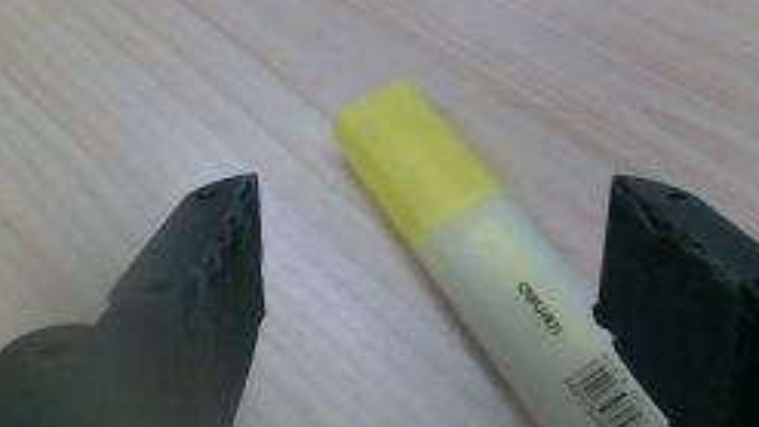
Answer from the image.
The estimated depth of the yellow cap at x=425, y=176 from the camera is 0.151 m.
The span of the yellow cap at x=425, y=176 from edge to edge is 0.023 m.
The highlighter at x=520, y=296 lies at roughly 0.135 m from the camera.
